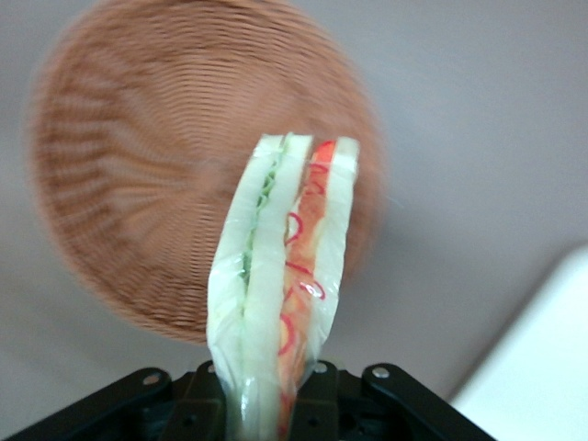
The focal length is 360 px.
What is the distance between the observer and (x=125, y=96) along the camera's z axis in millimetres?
320

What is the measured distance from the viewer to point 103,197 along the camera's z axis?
13.58 inches

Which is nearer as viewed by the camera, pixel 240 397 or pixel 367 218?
pixel 240 397

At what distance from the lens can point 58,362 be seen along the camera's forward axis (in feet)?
1.366

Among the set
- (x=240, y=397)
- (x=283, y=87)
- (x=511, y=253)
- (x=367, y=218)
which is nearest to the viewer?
(x=240, y=397)

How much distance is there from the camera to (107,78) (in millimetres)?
307

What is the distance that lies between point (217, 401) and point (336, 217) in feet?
0.238

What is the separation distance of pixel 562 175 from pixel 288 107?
0.787ft

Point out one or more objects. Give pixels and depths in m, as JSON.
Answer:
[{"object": "basket", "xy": [146, 183], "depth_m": 0.340}, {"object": "sandwich", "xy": [285, 275], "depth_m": 0.121}]

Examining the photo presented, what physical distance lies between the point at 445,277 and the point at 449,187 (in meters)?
0.084

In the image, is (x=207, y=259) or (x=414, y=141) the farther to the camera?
(x=207, y=259)

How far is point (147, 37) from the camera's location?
0.948ft

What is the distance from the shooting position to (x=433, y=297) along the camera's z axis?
0.339 meters

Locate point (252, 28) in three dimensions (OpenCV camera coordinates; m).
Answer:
(-0.034, -0.149, 0.269)

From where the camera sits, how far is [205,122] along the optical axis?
0.320 m

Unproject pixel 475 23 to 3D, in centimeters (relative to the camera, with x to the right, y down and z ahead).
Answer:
(14.3, -16.2, 28.4)

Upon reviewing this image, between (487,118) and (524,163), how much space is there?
50mm

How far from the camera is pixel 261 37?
273 mm
